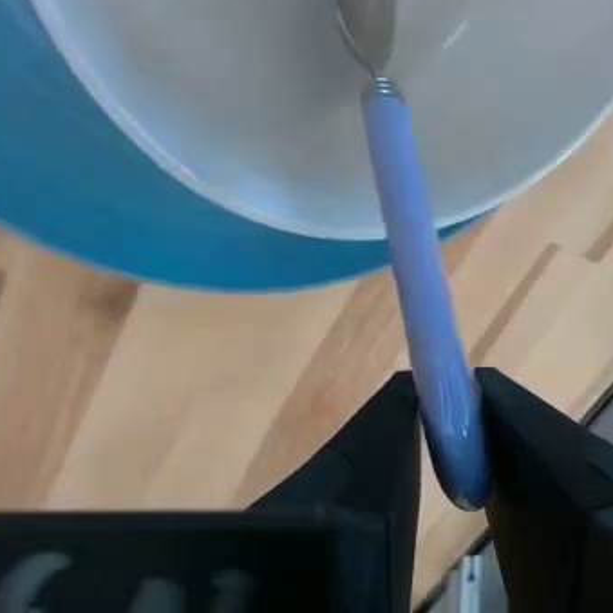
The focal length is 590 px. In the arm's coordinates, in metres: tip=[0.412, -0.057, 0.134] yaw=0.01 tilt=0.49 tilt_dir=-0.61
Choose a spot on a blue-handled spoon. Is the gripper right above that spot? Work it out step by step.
Blue-handled spoon: at (411, 270)
Where the gripper would land: (342, 252)
Offset right in the image ≈ -0.003 m
Offset up in the image ≈ 0.025 m, ignoring height (the point only appears below the landing spot because of the viewpoint)
Image right, in the arm's axes = (cos(yaw), sin(yaw)) = (cos(0.01), sin(0.01)) = (1.000, 0.010)
Image up, in the arm's axes = (-sin(yaw), cos(yaw)) = (-0.010, 1.000)
Move = offset right × image right + offset up × image up = -0.003 × (1.000, 0.010) + 0.025 × (-0.010, 1.000) = (-0.003, 0.025) m
Goal = tip + move = (0.412, -0.057) + (-0.003, 0.025) = (0.409, -0.032) m
Length of the move = √((-0.003)² + 0.025²) = 0.025 m
Lined up (within 0.02 m)? 0.025 ≥ 0.02, so no
